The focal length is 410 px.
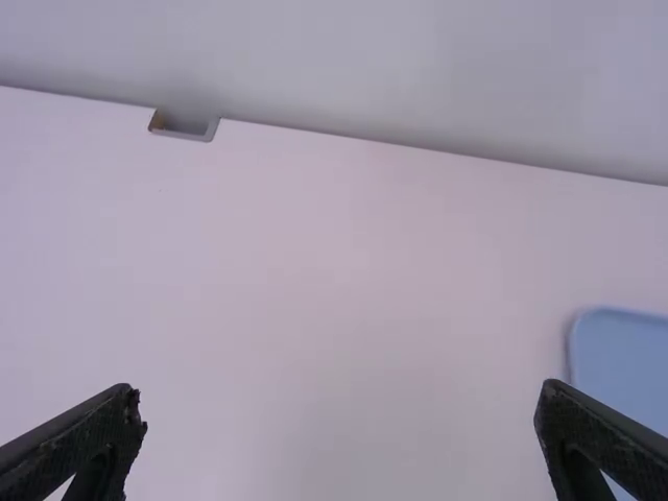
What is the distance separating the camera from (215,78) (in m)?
0.392

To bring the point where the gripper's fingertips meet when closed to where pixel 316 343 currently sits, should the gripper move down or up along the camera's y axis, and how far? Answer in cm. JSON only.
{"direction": "down", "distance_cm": 3.3}

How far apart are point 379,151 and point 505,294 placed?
175mm

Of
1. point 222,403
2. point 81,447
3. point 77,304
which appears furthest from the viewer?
point 77,304

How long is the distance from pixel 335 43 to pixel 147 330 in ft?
0.906

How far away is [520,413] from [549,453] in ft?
0.784

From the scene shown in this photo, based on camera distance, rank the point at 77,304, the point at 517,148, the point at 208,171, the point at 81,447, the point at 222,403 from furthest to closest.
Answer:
the point at 517,148
the point at 208,171
the point at 77,304
the point at 222,403
the point at 81,447

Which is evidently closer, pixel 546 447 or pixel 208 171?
pixel 546 447

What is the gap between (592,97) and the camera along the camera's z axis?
0.346 meters

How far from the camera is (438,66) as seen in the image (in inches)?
13.51

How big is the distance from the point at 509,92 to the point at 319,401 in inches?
11.91

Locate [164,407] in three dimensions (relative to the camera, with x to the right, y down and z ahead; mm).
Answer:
(-122, 108, 289)

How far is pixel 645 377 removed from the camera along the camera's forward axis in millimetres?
309

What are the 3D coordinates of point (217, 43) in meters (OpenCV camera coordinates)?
(-0.104, -0.187, 0.357)

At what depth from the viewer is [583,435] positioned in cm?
7.7

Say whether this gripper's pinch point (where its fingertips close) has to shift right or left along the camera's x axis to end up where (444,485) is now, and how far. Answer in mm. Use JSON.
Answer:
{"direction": "right", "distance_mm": 73}

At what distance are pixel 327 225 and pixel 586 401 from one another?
0.290m

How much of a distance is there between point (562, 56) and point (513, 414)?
0.911ft

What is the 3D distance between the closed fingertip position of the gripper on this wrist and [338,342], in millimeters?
222

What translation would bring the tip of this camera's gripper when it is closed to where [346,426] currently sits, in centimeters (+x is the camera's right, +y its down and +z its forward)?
(0.7, 8.7, 19.5)

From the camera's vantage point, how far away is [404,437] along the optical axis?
0.946 feet

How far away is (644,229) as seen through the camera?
0.371 meters

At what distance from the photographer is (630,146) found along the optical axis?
38.4cm

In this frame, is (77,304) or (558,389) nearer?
(558,389)

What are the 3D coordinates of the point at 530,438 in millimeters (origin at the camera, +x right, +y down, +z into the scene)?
(140, 132, 291)

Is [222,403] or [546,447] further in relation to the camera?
[222,403]

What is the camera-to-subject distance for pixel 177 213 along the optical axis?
356mm
